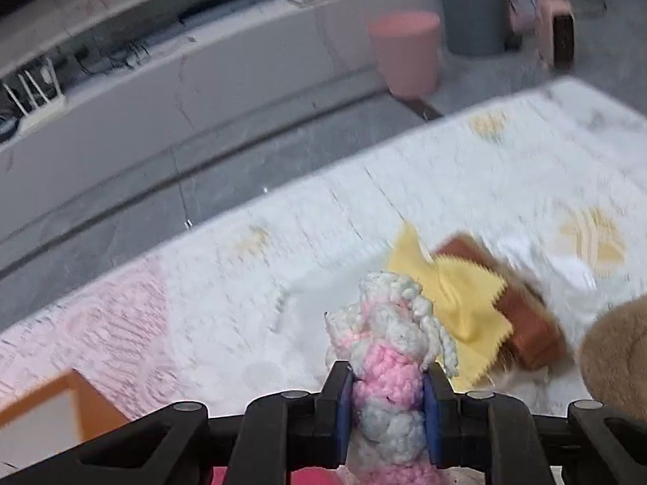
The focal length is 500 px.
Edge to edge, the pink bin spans eighteen centimetres.
